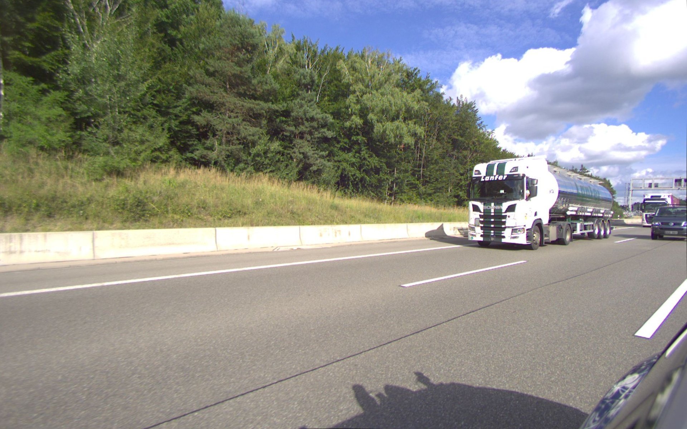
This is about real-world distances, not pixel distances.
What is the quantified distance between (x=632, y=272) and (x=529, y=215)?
5.28m

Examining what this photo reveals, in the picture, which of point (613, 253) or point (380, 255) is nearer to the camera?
point (380, 255)

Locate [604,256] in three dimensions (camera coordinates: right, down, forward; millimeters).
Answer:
(8879, 1498, 11857)

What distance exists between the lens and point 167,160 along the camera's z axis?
2516 centimetres

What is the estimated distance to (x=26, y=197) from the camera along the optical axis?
1255cm

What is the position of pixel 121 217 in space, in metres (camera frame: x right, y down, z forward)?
(-8.58, 0.26, 13.98)

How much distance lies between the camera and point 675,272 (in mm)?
8908

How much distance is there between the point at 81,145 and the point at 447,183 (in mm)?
53138

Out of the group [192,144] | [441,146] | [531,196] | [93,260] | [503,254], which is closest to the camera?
[93,260]

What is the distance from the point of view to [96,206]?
13.5 metres

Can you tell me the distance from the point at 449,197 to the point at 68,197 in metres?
60.0

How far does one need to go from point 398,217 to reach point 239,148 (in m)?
12.8

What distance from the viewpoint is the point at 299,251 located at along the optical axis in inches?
500

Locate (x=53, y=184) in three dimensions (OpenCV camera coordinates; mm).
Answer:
(-10984, -966, 13656)

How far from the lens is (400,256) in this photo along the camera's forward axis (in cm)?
1181

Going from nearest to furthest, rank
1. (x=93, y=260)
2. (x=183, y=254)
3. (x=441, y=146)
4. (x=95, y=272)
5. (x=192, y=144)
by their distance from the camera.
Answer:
(x=95, y=272) → (x=93, y=260) → (x=183, y=254) → (x=192, y=144) → (x=441, y=146)

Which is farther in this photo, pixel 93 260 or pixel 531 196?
pixel 531 196

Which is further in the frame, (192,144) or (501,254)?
(192,144)

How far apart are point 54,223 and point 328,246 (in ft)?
32.4

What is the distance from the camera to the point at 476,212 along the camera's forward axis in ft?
50.2

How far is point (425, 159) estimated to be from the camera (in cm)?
5146

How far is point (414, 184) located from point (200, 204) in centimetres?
4025

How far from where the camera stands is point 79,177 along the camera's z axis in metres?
14.6
